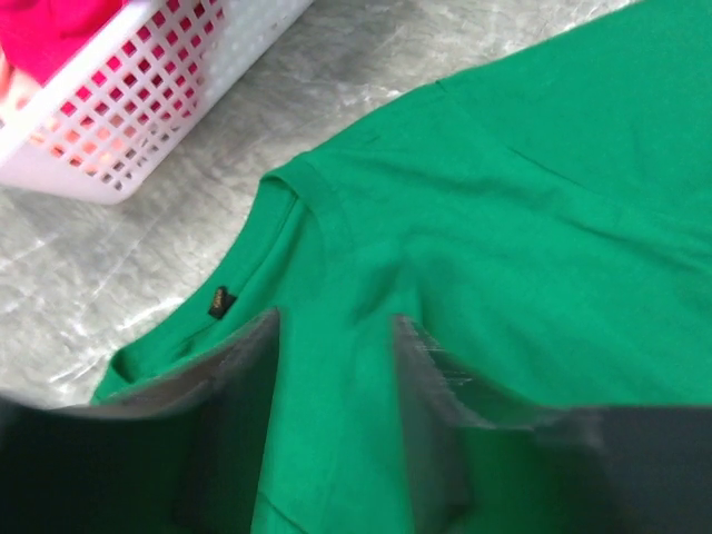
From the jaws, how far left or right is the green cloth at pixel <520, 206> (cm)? It comes to 9.5 cm to the right.
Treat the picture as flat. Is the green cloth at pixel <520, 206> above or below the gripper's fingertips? The green cloth at pixel <520, 206> appears above the gripper's fingertips in the picture.
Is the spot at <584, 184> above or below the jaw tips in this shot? In the shot, the spot at <584, 184> is above the jaw tips.
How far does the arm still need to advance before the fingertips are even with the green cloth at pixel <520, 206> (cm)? About 9.8 cm along the axis.
